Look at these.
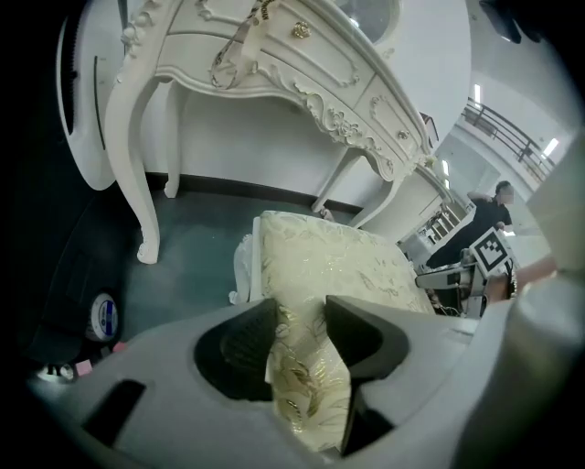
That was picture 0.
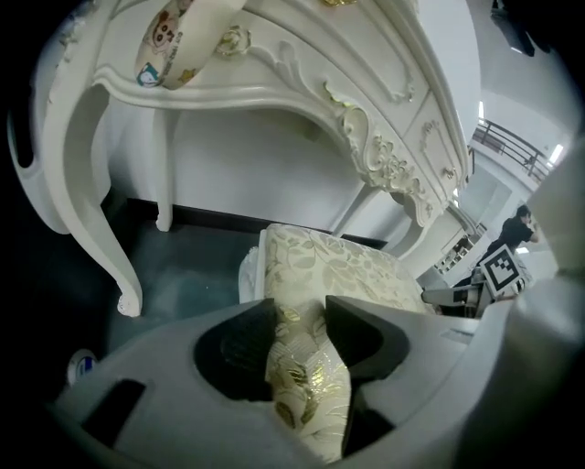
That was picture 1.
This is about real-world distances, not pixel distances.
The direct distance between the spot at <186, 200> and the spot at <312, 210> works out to 64.6 cm.
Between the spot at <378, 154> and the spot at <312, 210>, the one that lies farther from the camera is the spot at <312, 210>.
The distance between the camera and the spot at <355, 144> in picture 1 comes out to 15.0 cm.
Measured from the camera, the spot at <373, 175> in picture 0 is 107.7 cm away.
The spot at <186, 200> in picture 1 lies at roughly 51.7 cm from the camera.
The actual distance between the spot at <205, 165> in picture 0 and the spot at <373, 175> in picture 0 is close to 125.8 cm.
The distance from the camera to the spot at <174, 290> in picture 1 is 37.1 cm.
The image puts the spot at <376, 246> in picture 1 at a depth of 127.8 cm.
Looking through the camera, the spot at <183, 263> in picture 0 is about 43.1 cm away.
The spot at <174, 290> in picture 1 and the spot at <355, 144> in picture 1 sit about 62.6 cm from each other.
